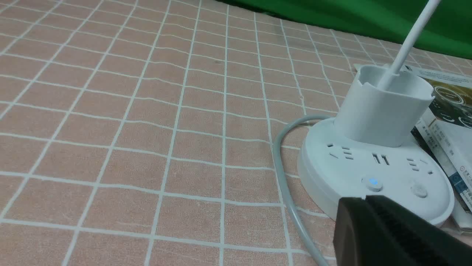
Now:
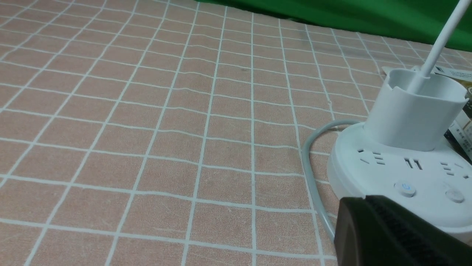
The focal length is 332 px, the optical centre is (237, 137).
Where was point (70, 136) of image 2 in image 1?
[30, 125]
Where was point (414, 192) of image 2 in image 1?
[381, 187]
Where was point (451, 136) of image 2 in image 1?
[418, 133]
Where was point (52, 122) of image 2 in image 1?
[10, 110]
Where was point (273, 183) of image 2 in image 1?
[244, 176]
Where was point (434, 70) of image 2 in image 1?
[403, 68]
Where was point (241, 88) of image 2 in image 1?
[214, 80]
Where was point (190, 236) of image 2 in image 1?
[156, 230]
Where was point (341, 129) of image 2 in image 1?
[312, 124]
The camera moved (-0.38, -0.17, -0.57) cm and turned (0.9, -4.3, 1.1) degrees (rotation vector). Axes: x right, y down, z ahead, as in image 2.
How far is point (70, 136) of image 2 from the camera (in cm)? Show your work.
Match in image 1: (30, 125)
Lens distortion: small
Without the rotation = (30, 125) rotated by (-0.9, 4.3, -1.1) degrees = (63, 134)
Shift in x = 63 - 70 = -7 px, too small to triangulate
Depth by eye ≈ 31.6 cm
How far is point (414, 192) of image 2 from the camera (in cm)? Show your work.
Match in image 1: (381, 187)
Lens distortion: small
Without the rotation = (381, 187) rotated by (-0.9, 4.3, -1.1) degrees = (413, 191)
Shift in x = 413 - 414 = -1 px, too small to triangulate
Depth by eye ≈ 26.5 cm
